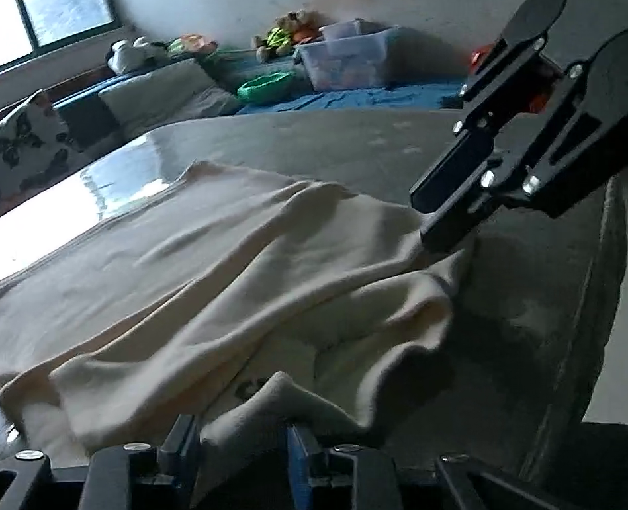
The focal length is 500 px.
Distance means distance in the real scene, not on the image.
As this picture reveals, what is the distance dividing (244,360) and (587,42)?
0.205 meters

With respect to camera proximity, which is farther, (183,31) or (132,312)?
(183,31)

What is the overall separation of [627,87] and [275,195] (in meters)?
0.278

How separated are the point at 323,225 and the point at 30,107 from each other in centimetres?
197.1

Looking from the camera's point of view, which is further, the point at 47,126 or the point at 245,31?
the point at 245,31

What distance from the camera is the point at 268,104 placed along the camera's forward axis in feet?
7.218

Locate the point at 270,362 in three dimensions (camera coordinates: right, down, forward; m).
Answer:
(-0.018, 0.044, 0.199)

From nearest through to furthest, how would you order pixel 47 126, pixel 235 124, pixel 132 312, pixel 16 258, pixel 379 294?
1. pixel 379 294
2. pixel 132 312
3. pixel 16 258
4. pixel 235 124
5. pixel 47 126

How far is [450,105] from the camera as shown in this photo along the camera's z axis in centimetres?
169.7

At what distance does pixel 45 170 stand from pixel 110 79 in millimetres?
786

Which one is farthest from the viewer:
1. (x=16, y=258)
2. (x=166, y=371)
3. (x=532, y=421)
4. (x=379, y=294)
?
(x=16, y=258)

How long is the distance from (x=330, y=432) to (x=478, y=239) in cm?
16.7

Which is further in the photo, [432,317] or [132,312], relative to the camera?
[132,312]

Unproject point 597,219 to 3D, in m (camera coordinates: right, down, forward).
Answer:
(0.184, -0.028, 0.279)

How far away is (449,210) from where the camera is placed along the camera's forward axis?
219mm

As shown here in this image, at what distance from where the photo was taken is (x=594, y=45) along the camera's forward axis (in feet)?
0.560

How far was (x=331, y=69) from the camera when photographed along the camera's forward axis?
6.950ft

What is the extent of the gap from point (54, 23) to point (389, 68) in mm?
2177

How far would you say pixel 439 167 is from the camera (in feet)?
0.836

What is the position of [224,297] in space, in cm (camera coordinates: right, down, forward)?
(-4.5, 2.1, 24.0)

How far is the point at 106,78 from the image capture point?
243.7 cm

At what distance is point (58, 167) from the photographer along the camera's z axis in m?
1.817

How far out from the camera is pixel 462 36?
6.462ft
